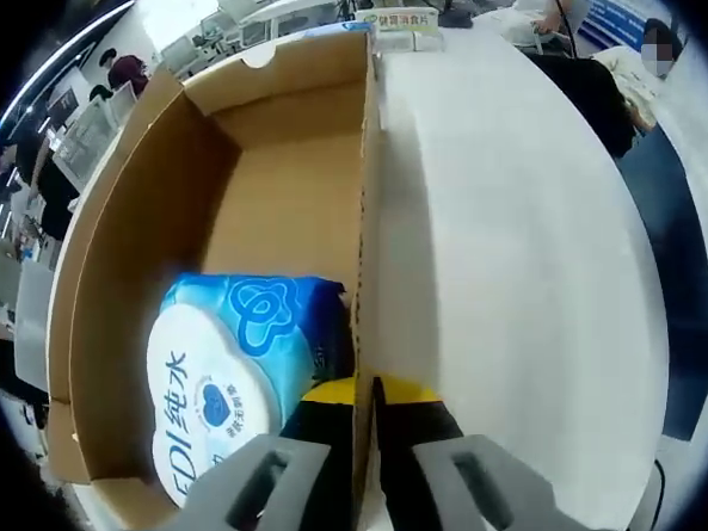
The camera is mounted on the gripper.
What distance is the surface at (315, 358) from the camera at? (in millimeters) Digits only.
92
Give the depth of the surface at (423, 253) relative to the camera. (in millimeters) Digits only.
146
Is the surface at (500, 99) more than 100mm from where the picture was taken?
Yes
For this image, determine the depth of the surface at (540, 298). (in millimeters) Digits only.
122
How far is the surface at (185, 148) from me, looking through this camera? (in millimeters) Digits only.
151
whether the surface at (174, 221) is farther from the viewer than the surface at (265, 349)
Yes
